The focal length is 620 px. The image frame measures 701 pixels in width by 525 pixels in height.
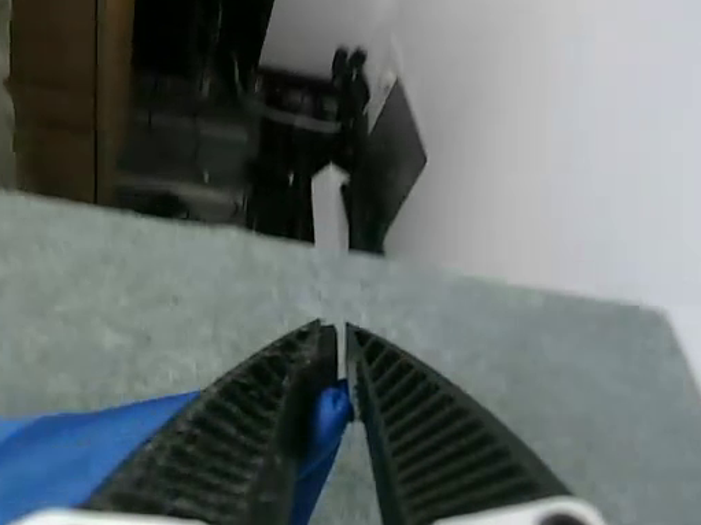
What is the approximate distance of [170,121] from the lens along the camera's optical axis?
1.35m

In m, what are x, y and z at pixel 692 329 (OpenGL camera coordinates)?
(0.297, -0.058, -0.539)

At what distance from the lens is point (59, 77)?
36.56 inches

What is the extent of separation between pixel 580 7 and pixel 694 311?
36.2 centimetres

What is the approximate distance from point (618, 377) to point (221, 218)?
0.91 metres

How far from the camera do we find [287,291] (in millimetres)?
463

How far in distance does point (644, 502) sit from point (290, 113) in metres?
1.05

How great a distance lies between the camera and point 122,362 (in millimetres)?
398

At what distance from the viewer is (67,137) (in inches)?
40.14

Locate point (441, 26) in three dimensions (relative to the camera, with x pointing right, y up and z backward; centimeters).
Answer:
(14.6, 38.2, -98.9)

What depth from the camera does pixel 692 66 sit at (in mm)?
545

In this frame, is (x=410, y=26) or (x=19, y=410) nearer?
(x=19, y=410)

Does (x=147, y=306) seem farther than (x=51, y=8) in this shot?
No

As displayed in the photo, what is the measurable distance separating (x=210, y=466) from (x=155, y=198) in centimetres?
121.2

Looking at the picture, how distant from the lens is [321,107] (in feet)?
4.28

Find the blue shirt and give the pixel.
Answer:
(59,472)

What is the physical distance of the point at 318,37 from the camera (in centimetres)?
129.3

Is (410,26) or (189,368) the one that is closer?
(189,368)
